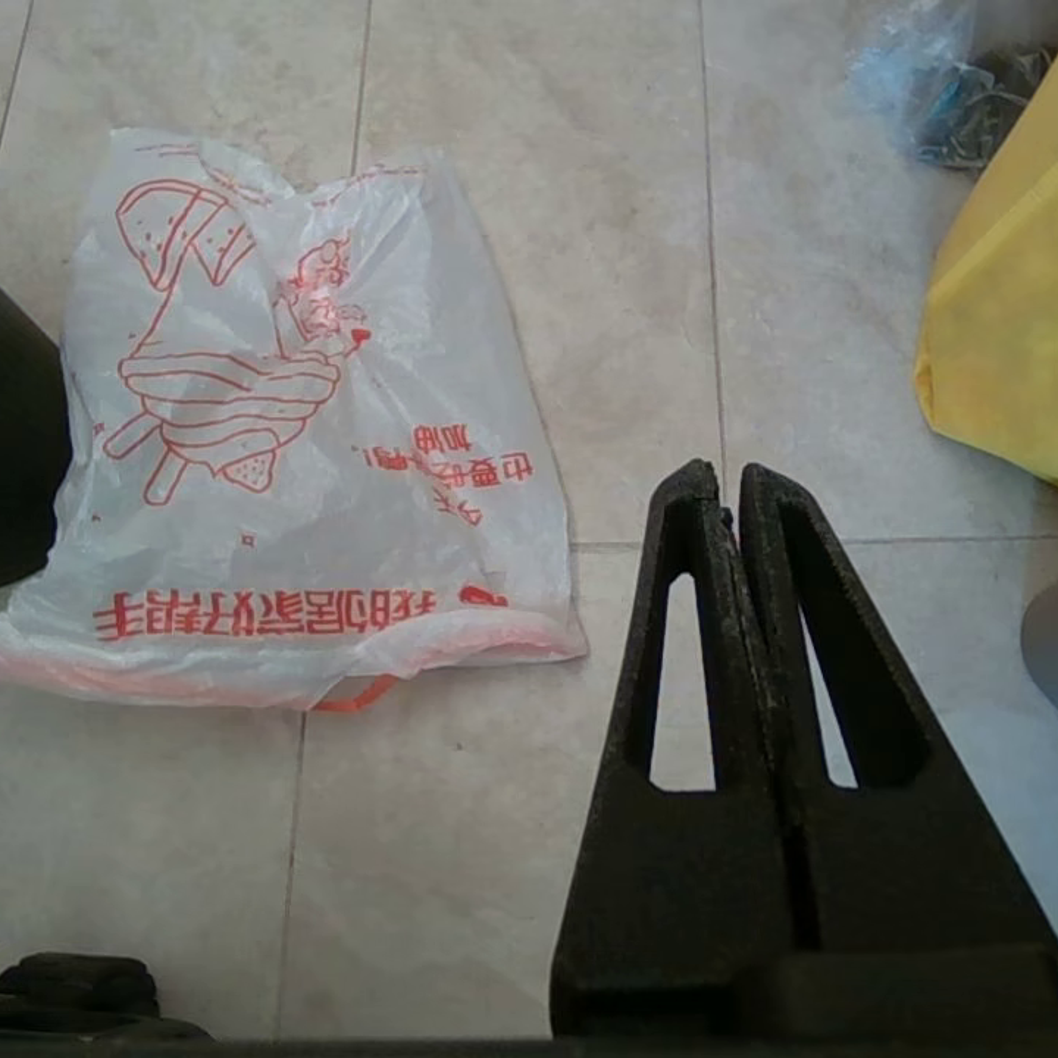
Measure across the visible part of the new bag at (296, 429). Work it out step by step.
True size ≈ 37.3 cm
Edge pixels: (271, 707), (319, 185)
Size in the image = sqrt((319 - 271)^2 + (707 - 185)^2) = 524 px
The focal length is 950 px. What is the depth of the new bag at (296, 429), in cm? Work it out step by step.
Distance = focal length * true size / size in the image = 950 * 37.3 / 524 = 67.6 cm
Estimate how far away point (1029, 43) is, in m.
0.757
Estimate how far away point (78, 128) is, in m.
0.812
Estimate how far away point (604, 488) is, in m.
0.718
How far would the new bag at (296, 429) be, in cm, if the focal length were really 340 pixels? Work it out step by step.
Distance = focal length * true size / size in the image = 340 * 37.3 / 524 = 24.2 cm
